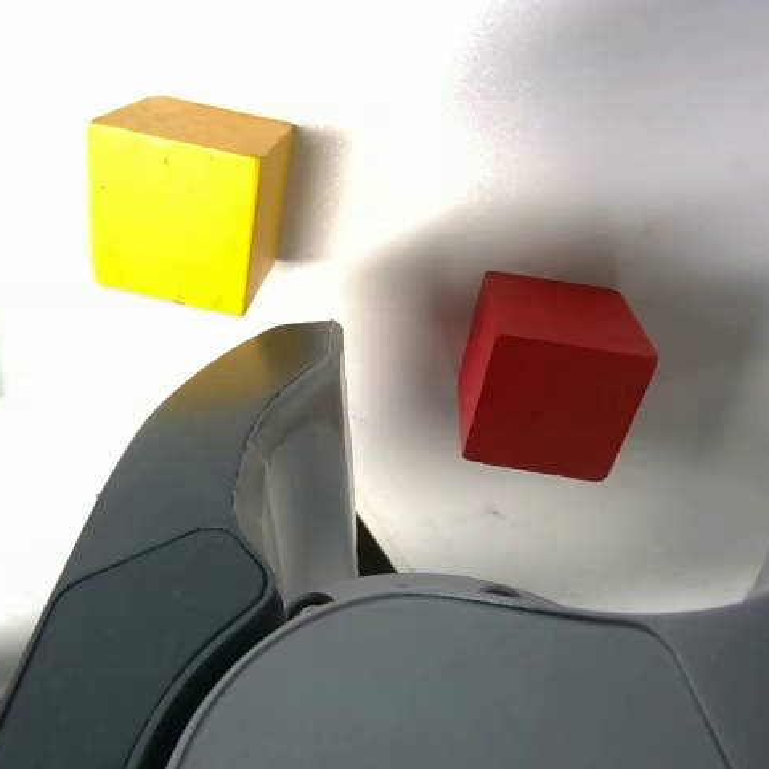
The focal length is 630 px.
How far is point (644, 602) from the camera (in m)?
0.250
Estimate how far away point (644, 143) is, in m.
0.161
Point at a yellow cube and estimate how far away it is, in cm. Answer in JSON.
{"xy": [187, 177], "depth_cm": 14.2}
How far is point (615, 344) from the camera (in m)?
0.154
